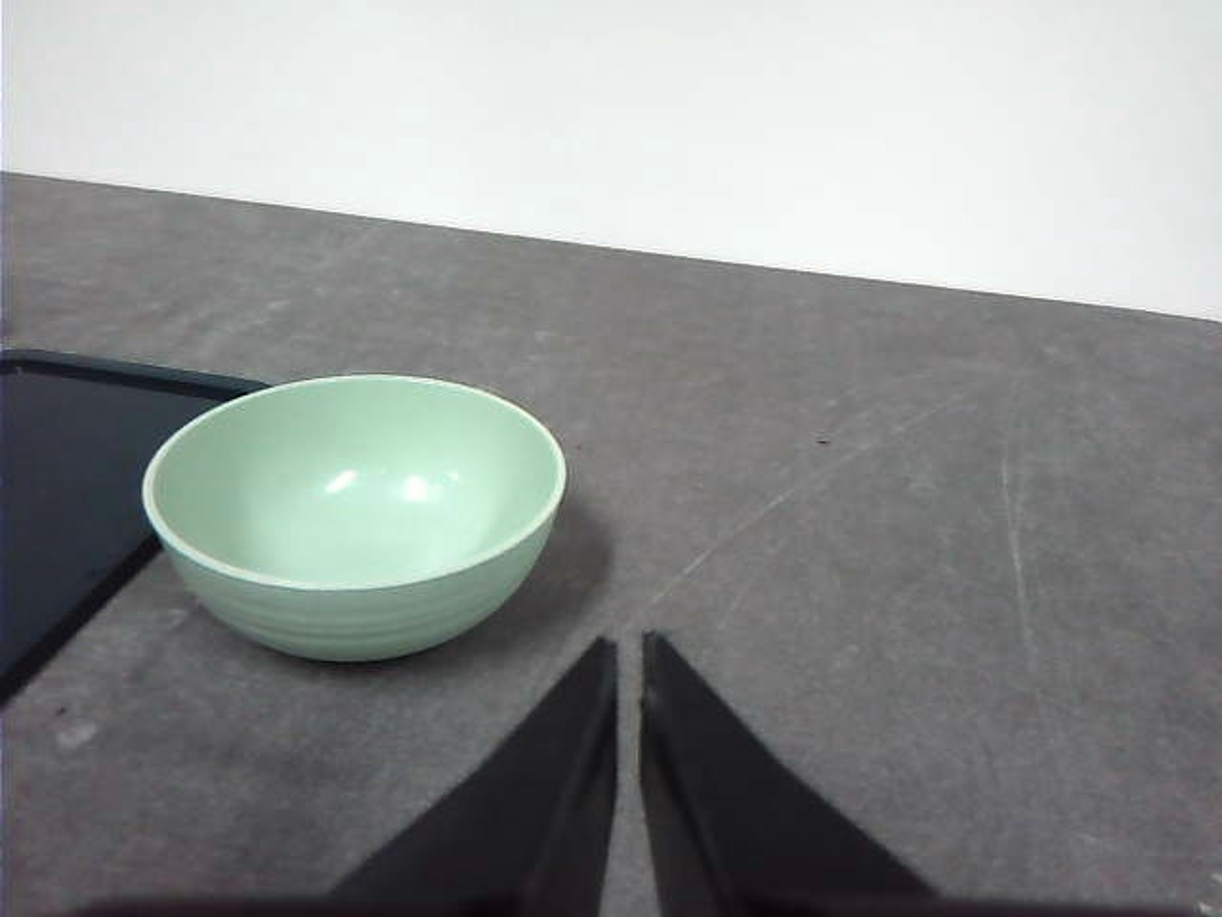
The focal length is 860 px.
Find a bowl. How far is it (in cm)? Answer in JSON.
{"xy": [350, 516], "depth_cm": 35.4}
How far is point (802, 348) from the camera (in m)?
0.57
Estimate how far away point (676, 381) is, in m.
0.51
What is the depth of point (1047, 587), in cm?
37.1
